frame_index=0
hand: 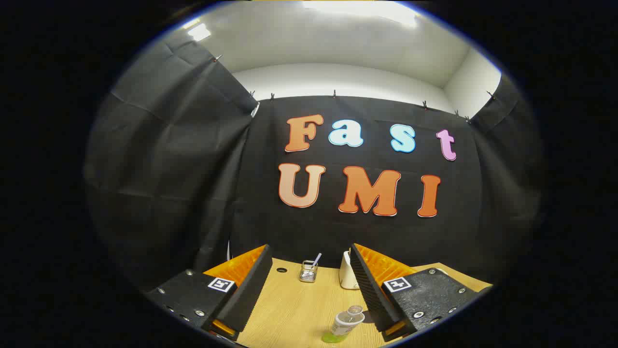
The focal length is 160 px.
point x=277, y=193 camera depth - 92.3 cm
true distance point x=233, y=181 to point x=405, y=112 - 133.1 cm
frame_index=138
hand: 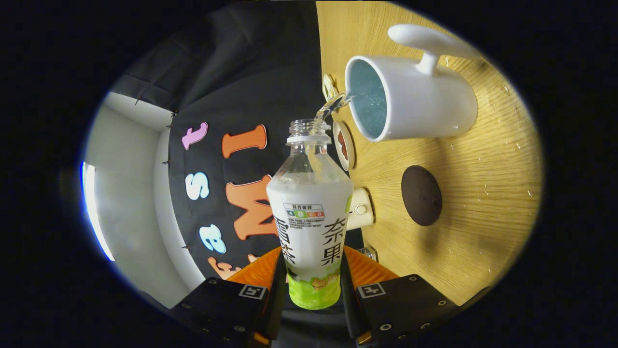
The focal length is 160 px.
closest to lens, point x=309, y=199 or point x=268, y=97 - point x=309, y=199
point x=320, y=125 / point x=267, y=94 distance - 91.0 cm
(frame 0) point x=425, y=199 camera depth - 75.4 cm
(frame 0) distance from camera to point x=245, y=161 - 100.0 cm
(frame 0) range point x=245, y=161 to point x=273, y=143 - 23.9 cm
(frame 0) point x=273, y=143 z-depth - 101.1 cm
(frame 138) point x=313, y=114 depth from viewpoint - 73.7 cm
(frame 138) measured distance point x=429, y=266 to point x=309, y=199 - 23.5 cm
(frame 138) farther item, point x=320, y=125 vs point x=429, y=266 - point x=429, y=266
